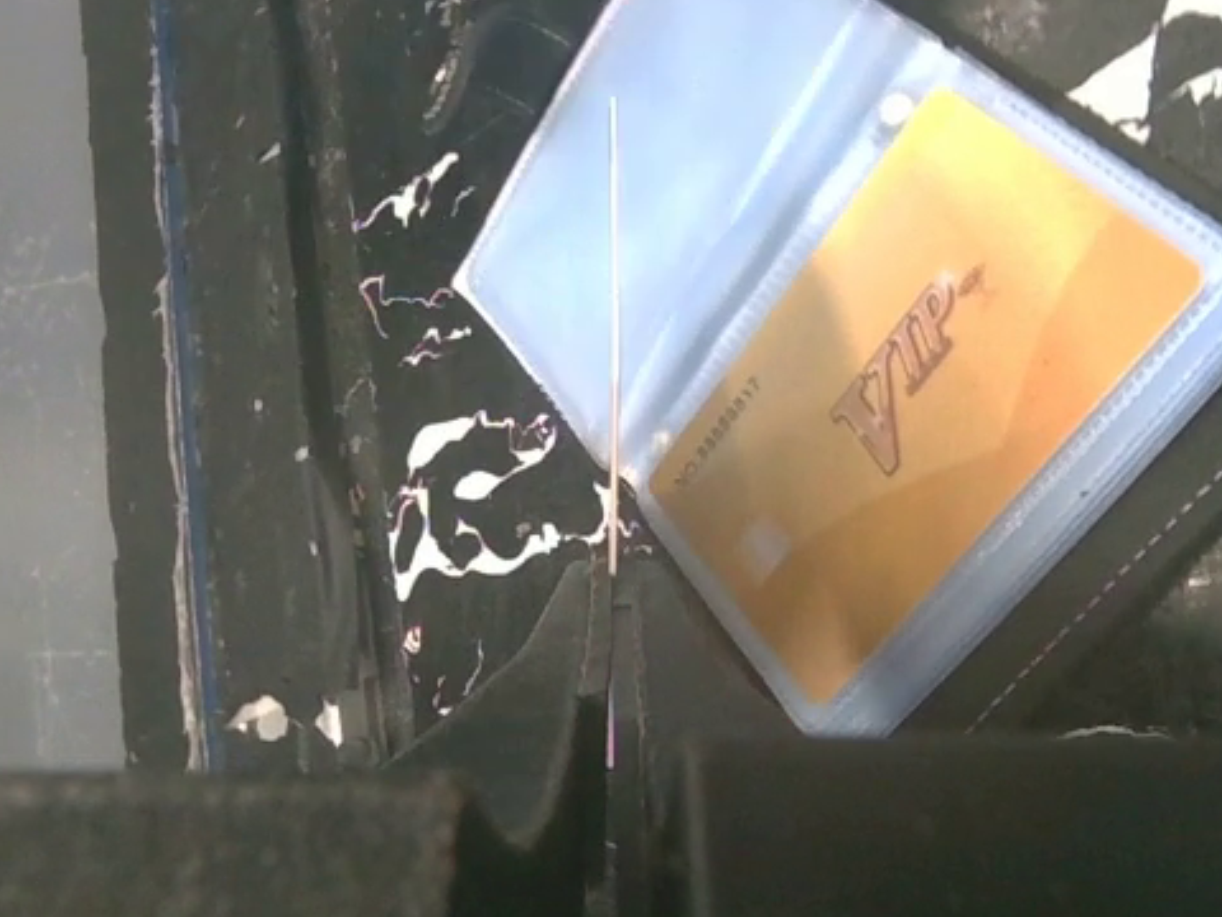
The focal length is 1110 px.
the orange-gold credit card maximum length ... 8.4cm
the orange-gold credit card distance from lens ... 16.3cm
